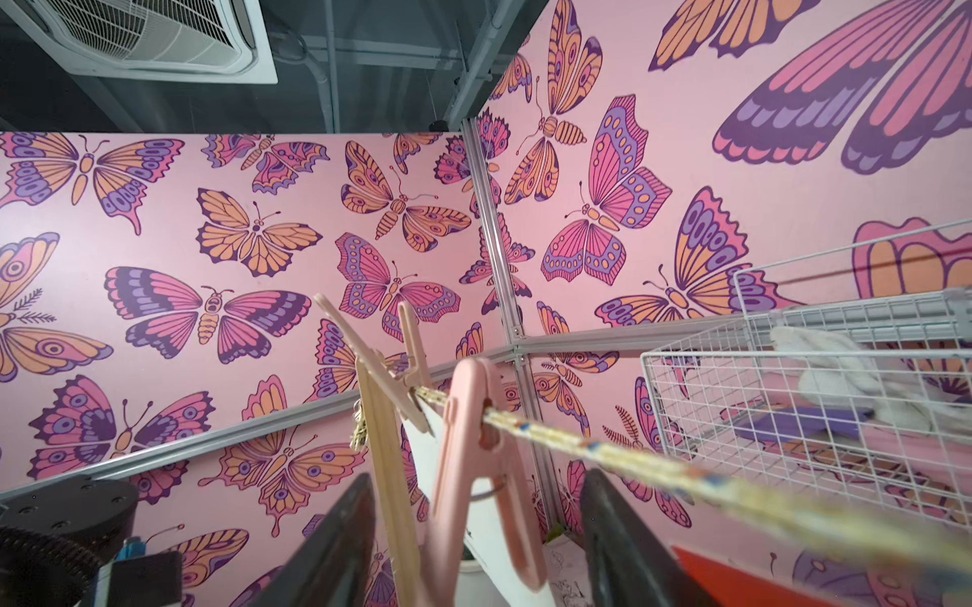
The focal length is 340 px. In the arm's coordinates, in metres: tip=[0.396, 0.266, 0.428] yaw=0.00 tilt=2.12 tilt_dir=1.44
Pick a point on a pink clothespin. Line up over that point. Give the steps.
Pink clothespin: at (477, 453)
Where the gripper would land: (479, 492)
Gap right in the picture ≈ 0.002 m
Gap up in the picture ≈ -0.011 m, after correcting for the viewing angle (in raw pixels, the point is above the landing spot)
Picture right, in the arm's axes = (cos(yaw), sin(yaw)) = (cos(0.00), sin(0.00)) = (1.000, 0.000)
Picture up, in the arm's axes = (-sin(yaw), cos(yaw)) = (0.000, 1.000)
Move = gap right × picture right + gap up × picture up = 0.002 × (1.000, 0.000) + (-0.011) × (0.000, 1.000) = (0.002, -0.011) m
Goal = tip + move = (0.396, 0.266) + (0.002, -0.011) = (0.398, 0.255) m
Distance to move = √(0.002² + (-0.011)²) = 0.011 m
Lined up already (within 0.02 m)? 0.011 < 0.02, so yes
